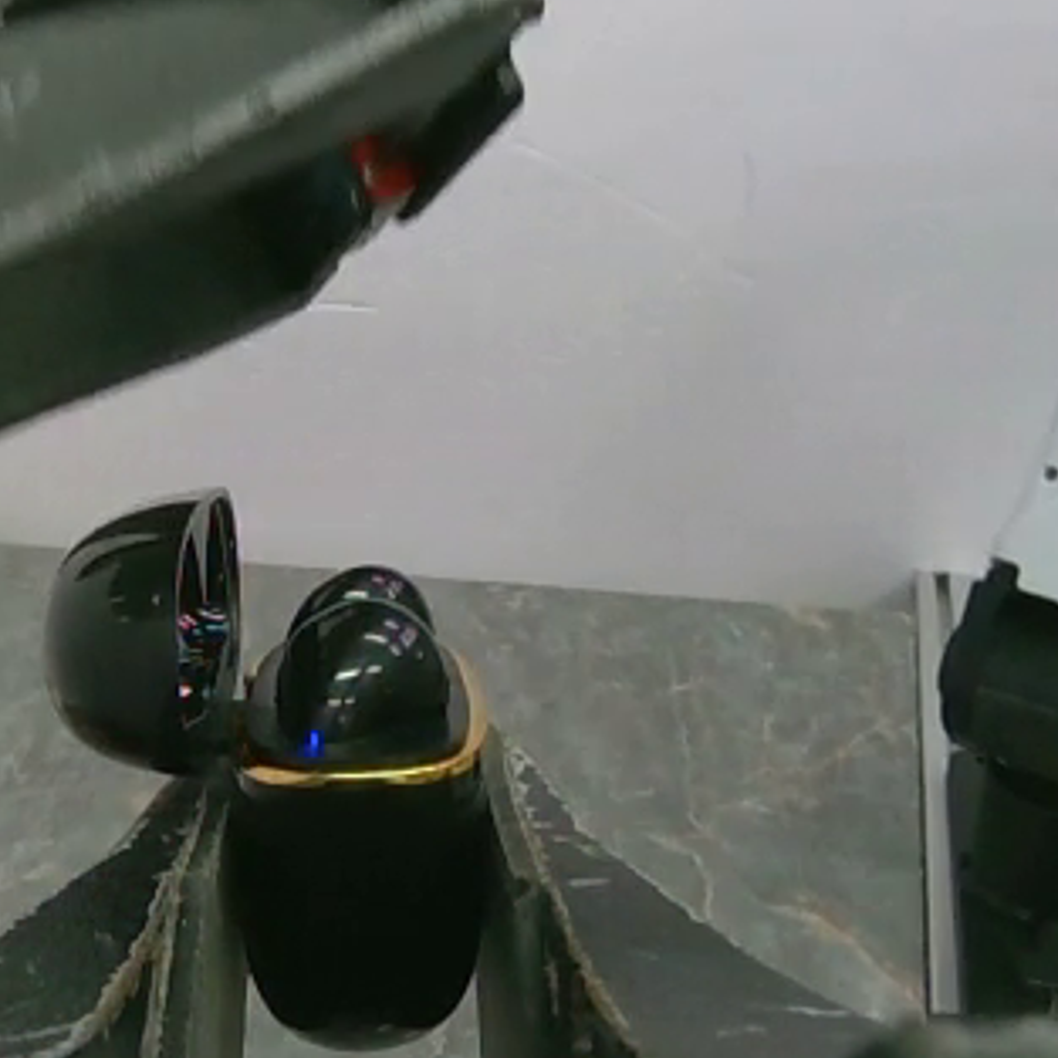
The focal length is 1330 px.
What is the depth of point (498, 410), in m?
0.84
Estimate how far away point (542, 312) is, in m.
0.81
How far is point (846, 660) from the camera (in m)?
0.73
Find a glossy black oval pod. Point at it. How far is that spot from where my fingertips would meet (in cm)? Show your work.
Where the fingertips would meet: pixel (369, 767), depth ≈ 14.9 cm
Glossy black oval pod: pixel (143, 596), depth ≈ 10.8 cm
Ahead = object depth - fingertip depth = 10.8 - 14.9 = -4.1 cm
Right of the fingertips ≈ -1.8 cm
Down from the fingertips ≈ -1.9 cm
Straight-line distance = sqrt(ahead^2 + right^2 + down^2) = sqrt((-4.1)^2 + (-1.8)^2 + (-1.9)^2) = 4.9 cm
